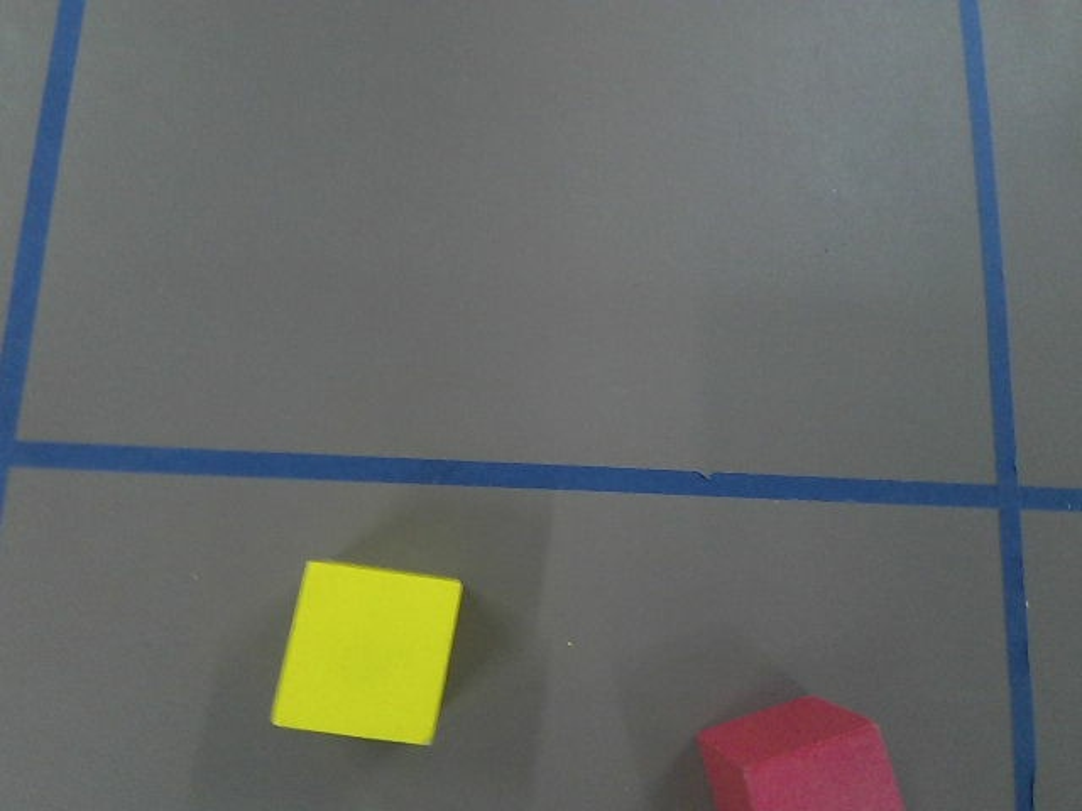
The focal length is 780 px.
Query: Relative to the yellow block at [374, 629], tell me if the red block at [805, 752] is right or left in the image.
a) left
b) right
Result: b) right
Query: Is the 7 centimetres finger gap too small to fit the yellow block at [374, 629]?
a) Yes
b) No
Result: b) No
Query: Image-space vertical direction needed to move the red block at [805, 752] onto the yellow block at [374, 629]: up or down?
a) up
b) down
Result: a) up
